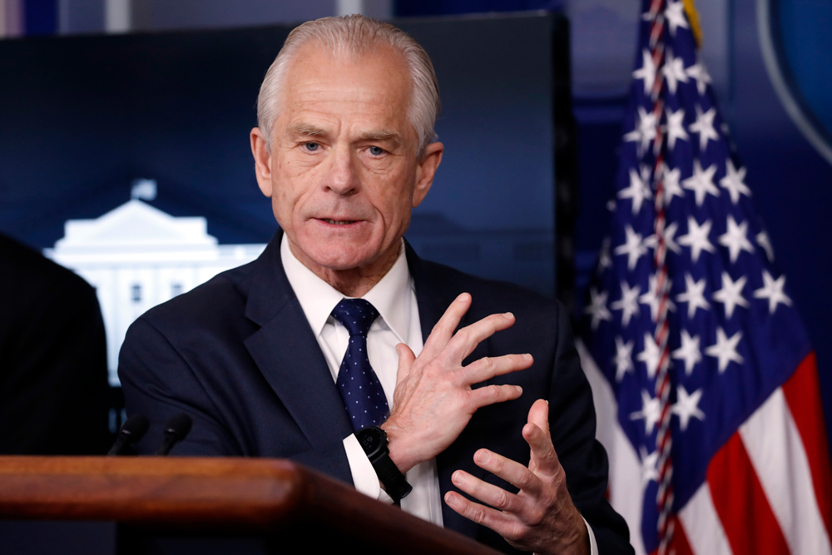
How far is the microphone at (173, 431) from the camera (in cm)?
245.2
